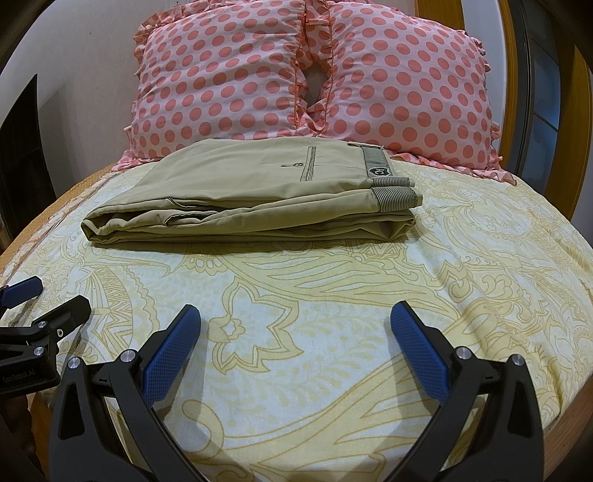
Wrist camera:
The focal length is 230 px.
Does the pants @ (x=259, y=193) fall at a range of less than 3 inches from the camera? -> nope
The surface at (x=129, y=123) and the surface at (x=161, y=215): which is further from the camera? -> the surface at (x=129, y=123)
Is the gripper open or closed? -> The gripper is open.
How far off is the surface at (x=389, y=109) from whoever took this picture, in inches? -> 13.0 inches
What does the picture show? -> A robot gripper faces a folded khaki-green garment lying on a patterned bed cover, with two pink polka-dot pillows behind it.
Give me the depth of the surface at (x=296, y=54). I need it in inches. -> 14.1 inches
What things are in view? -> A folded khaki garment, two polka-dot pillows, a patterned bedspread and black gripper fingers with blue pads are in view.
